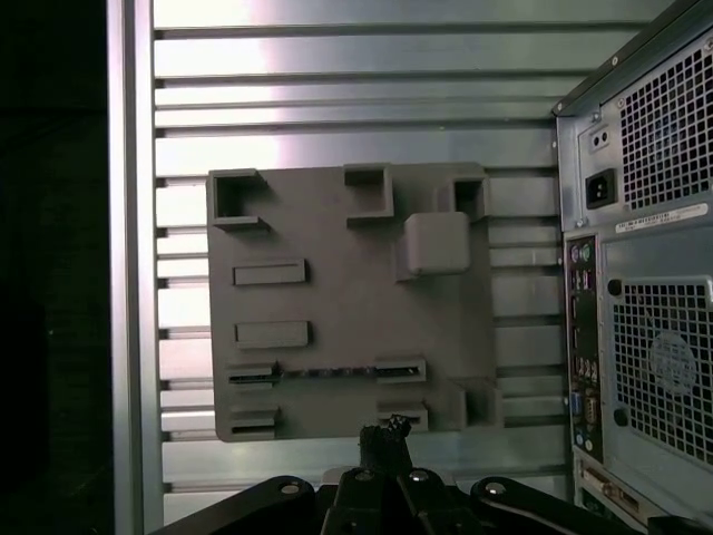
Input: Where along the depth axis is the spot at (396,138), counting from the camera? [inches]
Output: I'd say 14 in.
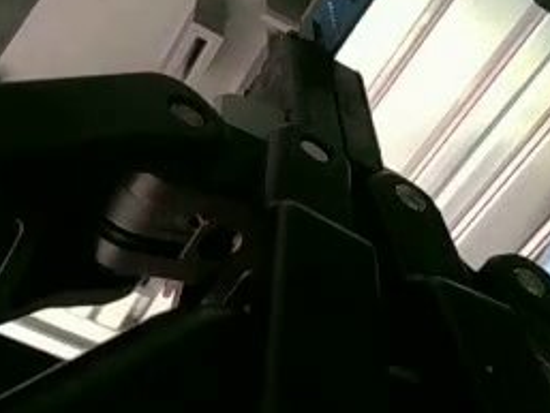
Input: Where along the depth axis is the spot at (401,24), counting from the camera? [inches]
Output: I'd say 15 in.
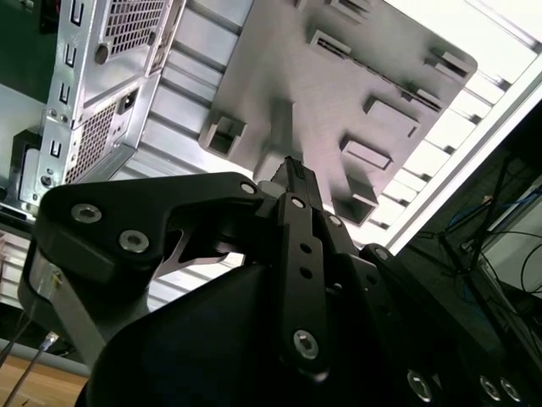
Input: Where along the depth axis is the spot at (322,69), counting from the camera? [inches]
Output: I'd say 13 in.
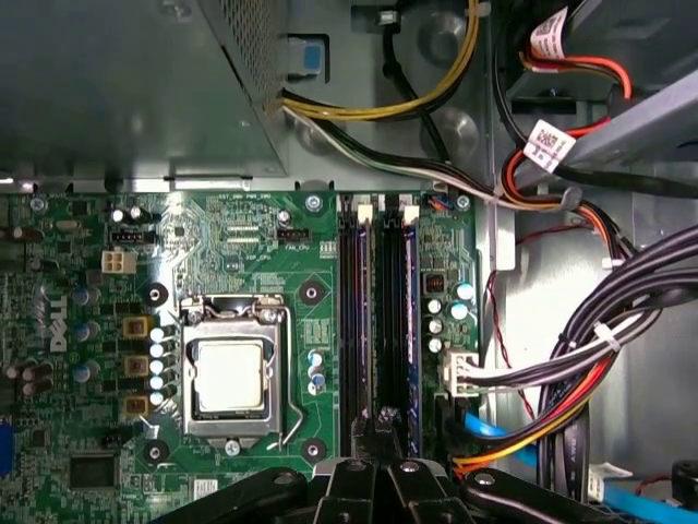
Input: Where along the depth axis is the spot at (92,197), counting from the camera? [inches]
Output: I'd say 8 in.
